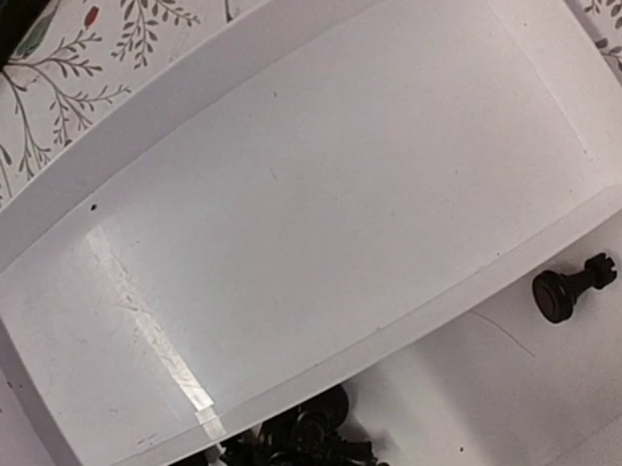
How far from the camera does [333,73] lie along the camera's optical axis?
0.150 meters

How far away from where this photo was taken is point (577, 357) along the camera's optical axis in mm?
136

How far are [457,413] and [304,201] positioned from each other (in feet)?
0.295

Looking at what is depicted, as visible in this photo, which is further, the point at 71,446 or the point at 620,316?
the point at 71,446

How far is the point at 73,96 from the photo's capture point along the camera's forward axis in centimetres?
16.7

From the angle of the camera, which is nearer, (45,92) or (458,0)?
(458,0)

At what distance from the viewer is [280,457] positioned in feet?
0.471

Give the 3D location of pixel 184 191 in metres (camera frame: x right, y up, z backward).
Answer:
(-0.045, 0.015, -0.158)

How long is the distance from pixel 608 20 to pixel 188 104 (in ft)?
0.525

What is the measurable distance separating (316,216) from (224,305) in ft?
0.147

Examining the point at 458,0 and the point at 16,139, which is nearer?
the point at 458,0

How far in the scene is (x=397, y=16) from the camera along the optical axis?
147 millimetres

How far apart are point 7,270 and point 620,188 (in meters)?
0.242

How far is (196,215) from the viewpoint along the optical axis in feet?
0.515

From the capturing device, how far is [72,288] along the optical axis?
0.544 feet

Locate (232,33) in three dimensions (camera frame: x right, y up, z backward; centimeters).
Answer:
(-2.3, 5.8, -12.3)

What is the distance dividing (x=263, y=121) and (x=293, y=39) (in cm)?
3.1

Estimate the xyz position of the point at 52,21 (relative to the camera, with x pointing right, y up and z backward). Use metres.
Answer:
(-0.118, 0.097, -0.169)

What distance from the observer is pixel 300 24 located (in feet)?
0.454

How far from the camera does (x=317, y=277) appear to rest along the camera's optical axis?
15.0 cm

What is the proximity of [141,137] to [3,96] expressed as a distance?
3.69 inches
